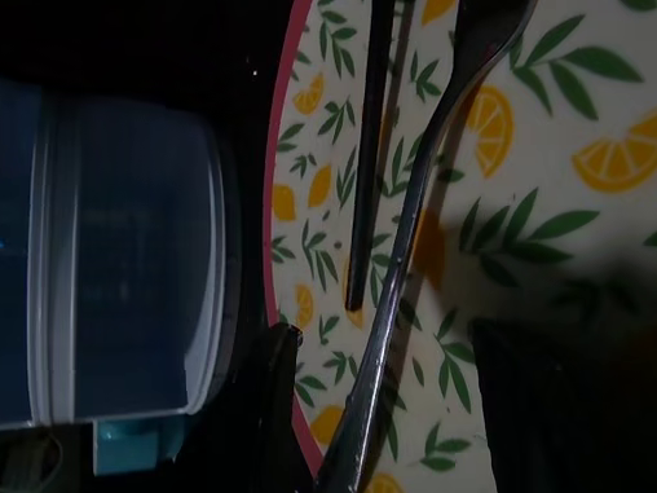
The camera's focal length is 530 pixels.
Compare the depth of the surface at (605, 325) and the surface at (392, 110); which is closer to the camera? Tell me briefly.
Looks like the surface at (605, 325).
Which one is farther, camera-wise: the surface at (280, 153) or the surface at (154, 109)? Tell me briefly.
The surface at (154, 109).
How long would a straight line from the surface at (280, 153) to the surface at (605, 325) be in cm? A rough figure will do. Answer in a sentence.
I get 16 centimetres.
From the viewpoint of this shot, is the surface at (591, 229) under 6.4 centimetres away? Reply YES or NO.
NO.
